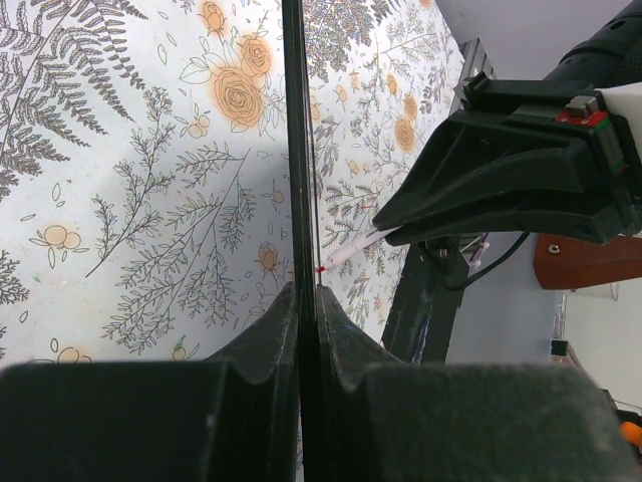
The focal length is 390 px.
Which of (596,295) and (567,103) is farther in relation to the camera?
(596,295)

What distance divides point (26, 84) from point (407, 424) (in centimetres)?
23.6

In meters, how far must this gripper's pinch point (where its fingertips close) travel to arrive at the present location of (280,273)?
0.145

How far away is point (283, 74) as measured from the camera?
31.3 cm

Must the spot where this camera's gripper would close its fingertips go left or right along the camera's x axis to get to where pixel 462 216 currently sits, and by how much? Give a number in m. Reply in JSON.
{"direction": "right", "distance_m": 0.087}

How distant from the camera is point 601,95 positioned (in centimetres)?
15.7

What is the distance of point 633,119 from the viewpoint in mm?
154

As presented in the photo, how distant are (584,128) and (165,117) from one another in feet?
0.718

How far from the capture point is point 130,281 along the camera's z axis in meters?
0.217

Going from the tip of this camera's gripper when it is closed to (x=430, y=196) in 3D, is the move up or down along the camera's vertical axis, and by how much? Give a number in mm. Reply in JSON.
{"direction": "up", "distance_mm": 46}

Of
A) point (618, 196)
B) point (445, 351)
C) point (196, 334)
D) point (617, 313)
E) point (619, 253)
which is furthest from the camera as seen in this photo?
point (617, 313)

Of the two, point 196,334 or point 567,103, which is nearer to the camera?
point 567,103

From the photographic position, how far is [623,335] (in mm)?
723

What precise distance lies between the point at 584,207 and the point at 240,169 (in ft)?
0.669

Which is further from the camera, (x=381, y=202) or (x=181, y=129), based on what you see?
(x=381, y=202)

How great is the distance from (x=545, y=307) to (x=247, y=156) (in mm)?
699

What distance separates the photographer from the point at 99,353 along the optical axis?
203 mm

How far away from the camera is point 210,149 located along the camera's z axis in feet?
0.854

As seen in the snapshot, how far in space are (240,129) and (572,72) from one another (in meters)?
0.200

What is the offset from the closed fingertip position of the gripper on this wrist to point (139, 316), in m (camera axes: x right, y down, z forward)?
(-0.095, 0.022, 0.069)

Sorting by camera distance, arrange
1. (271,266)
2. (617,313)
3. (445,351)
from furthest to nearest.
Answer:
(617,313) → (445,351) → (271,266)

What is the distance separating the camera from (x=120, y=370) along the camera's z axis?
0.033 meters

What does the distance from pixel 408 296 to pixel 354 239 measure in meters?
0.103

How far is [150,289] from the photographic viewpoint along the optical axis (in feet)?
0.737

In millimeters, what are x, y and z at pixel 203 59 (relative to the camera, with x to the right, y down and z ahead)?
(-74, -124, 262)

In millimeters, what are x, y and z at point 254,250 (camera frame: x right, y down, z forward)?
(-41, 4, 278)

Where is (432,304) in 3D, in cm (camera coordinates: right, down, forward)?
(13.5, 6.8, 44.4)
